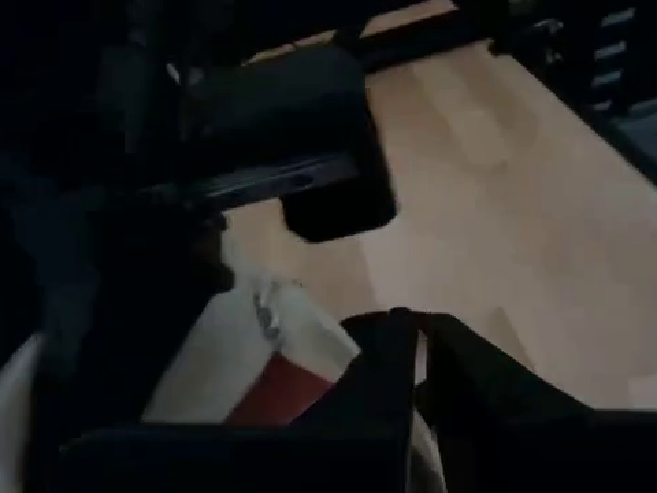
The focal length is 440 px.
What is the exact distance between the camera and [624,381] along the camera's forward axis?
25.6 cm

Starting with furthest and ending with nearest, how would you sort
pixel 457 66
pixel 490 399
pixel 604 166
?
pixel 457 66 → pixel 604 166 → pixel 490 399

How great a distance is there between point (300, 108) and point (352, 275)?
0.918ft

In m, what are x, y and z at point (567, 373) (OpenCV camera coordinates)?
(0.153, 0.081, 0.270)

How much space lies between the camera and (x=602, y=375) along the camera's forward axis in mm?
262

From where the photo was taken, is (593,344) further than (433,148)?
No

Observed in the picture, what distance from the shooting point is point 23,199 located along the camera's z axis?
0.386 ft

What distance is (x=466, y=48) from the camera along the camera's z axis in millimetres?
596

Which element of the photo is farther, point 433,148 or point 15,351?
point 433,148

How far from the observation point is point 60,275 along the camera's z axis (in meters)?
0.116

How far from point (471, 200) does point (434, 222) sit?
42 millimetres

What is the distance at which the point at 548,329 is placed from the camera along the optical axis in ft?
0.962

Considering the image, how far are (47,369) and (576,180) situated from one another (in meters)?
0.404

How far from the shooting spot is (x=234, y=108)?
10.7cm

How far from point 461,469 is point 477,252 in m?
0.306

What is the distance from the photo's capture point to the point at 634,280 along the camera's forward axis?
299 mm

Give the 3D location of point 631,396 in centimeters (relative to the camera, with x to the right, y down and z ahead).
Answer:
(18.3, 9.1, 24.9)
